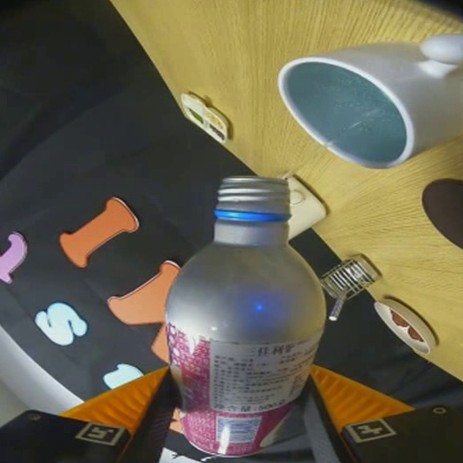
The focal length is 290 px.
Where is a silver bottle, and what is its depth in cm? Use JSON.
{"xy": [244, 307], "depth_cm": 9.6}
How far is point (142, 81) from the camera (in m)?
0.770
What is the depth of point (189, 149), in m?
0.839
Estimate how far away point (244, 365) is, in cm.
9.9
